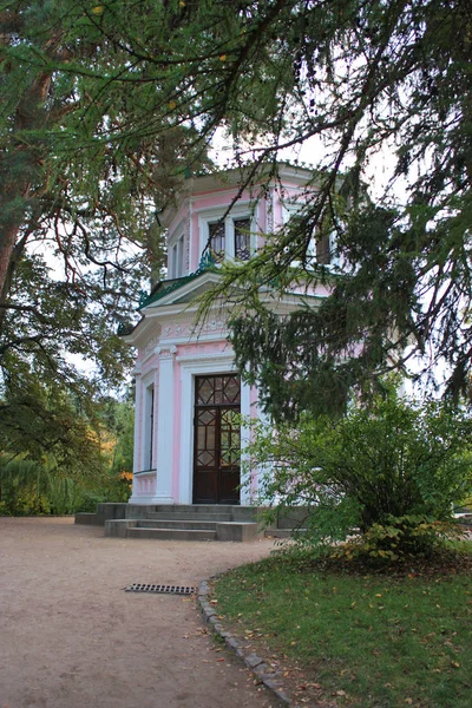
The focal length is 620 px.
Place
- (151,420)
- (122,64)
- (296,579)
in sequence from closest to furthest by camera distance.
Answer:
1. (122,64)
2. (296,579)
3. (151,420)

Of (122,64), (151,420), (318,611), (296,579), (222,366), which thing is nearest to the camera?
(122,64)

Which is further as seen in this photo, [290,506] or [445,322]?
[290,506]

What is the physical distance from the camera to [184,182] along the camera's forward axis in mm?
14805

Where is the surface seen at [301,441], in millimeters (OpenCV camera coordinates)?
(784, 1053, 7434)

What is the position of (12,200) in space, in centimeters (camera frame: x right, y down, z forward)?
(-437, -301, 1212)

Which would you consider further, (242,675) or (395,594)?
(395,594)

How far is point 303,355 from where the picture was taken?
217 inches

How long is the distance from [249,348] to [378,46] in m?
2.74

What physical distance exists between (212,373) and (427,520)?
819 centimetres

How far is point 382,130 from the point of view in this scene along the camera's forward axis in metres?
5.38

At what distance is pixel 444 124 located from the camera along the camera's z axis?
491 centimetres

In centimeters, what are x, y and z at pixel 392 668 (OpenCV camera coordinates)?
(101, 203, 402)

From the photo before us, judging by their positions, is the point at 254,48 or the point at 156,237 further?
the point at 156,237

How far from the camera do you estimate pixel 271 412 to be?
5184 millimetres

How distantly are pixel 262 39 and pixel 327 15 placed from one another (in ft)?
1.97

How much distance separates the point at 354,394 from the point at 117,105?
296 cm

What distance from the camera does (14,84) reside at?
418 cm

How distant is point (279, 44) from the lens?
4.97m

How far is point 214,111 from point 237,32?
0.66 meters

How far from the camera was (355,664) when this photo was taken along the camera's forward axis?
13.6 ft

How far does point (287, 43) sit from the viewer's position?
4910 millimetres

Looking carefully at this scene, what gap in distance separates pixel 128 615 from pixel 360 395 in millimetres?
3056
